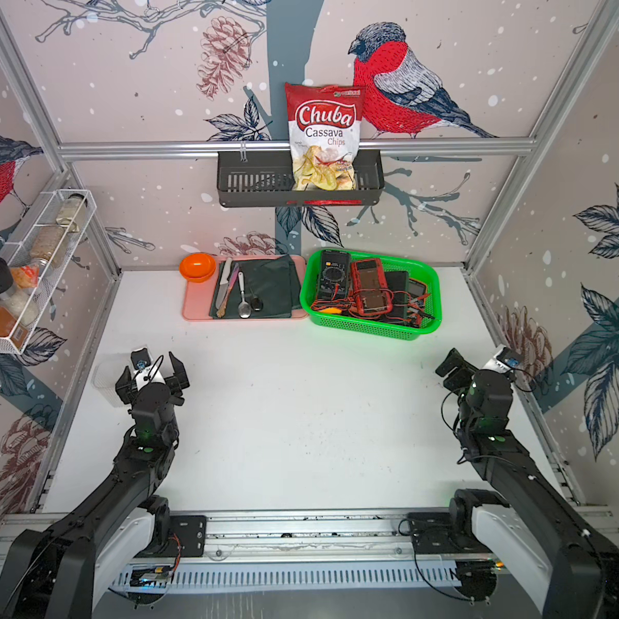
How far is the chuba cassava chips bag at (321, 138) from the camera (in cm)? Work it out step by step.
Opposite edges: (318, 190), (324, 85)
Real span ≈ 22.9 cm
Span in the image = √((324 - 318)² + (190 - 85)²) = 105 px
Focal length ≈ 370 px
Depth = focal length · real span / span in the image = 370 · 22.9 / 105 = 80.7 cm
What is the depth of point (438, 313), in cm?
99.4
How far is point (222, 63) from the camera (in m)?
0.835
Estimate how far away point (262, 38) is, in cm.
80.1
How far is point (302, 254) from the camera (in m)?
1.255
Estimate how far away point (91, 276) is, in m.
1.154
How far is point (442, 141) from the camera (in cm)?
96.4
